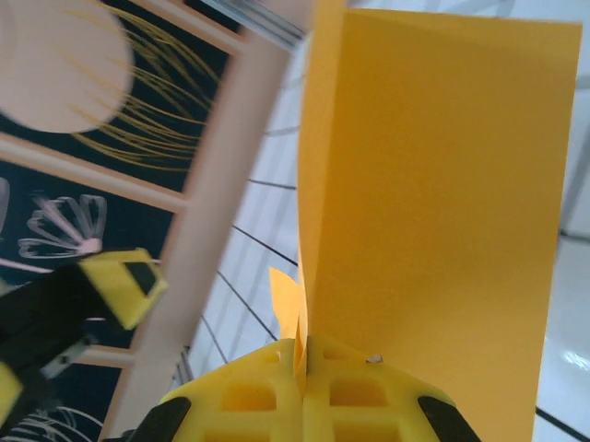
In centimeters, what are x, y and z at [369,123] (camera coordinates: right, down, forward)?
(2.7, -3.6, 13.0)

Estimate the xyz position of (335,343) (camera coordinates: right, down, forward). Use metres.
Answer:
(0.009, 0.028, 0.085)

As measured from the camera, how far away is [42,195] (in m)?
0.661

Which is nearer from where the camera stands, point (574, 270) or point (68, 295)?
point (574, 270)

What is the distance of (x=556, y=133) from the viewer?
12.9 centimetres

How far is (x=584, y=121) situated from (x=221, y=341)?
1.897 ft

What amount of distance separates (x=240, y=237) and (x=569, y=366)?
57.8cm

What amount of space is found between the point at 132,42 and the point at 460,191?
74.0cm

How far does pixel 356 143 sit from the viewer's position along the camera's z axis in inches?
5.14

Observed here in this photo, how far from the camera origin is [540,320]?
13.2 cm

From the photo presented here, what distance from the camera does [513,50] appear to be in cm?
12.8

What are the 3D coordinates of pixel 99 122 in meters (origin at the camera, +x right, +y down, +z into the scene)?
(-0.368, -0.194, 0.680)

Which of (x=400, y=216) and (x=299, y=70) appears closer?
(x=400, y=216)

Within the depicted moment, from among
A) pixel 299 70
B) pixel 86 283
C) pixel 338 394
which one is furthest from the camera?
pixel 299 70

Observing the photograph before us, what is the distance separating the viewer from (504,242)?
0.430 feet

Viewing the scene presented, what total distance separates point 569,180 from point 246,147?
25.45 inches

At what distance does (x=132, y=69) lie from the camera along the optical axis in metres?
0.688

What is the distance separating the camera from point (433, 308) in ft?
0.435

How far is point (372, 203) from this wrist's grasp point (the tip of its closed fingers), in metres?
0.063

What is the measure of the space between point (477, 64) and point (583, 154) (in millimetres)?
142

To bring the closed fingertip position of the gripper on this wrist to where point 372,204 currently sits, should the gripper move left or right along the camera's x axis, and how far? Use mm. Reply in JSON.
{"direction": "right", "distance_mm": 26}

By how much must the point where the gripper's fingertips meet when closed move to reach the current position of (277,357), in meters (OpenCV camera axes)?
(-0.006, -0.006, -0.014)

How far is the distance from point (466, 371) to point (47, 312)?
25.5 cm

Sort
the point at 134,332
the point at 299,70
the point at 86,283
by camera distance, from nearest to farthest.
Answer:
1. the point at 86,283
2. the point at 299,70
3. the point at 134,332

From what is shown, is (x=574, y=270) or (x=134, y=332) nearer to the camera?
(x=574, y=270)

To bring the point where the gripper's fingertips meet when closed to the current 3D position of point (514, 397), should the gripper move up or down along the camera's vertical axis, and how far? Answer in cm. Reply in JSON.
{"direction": "down", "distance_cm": 3.0}

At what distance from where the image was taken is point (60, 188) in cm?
67.0
